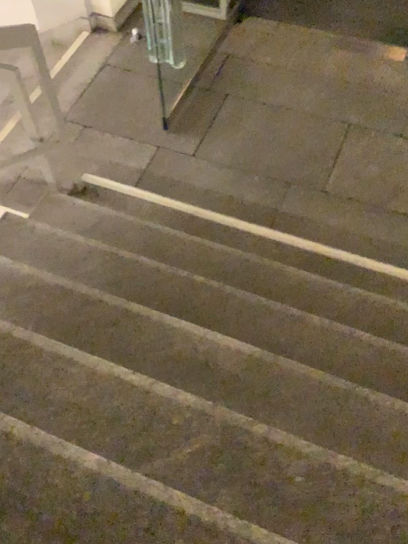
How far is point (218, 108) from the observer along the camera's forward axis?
11.6 feet

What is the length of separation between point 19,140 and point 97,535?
262cm

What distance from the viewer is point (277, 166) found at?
10.7 ft

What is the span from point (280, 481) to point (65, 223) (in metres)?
1.59

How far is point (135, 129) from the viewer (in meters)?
3.45

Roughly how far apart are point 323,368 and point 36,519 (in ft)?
3.54

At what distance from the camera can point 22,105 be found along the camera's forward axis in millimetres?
2451

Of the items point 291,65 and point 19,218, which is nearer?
point 19,218

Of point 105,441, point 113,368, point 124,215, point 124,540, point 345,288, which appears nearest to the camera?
point 124,540

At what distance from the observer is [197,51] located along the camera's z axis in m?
3.85

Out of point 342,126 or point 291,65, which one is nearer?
point 342,126

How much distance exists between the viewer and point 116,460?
1574 mm

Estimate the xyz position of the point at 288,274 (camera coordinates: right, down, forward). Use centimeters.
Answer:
(38, 1, 256)

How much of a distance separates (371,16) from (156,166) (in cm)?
206

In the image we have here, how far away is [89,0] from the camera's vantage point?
3767mm

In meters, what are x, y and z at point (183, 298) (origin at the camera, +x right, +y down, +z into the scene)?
(-0.08, 0.10, 2.25)

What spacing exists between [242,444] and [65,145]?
2268 millimetres

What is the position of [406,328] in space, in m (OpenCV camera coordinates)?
(0.82, 0.23, 2.34)

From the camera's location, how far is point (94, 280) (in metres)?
2.26

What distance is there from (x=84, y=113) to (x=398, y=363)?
2428 millimetres

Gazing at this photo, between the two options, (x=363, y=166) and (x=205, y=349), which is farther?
(x=363, y=166)

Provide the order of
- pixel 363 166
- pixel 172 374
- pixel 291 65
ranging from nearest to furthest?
pixel 172 374 → pixel 363 166 → pixel 291 65

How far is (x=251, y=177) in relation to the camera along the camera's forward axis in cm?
322
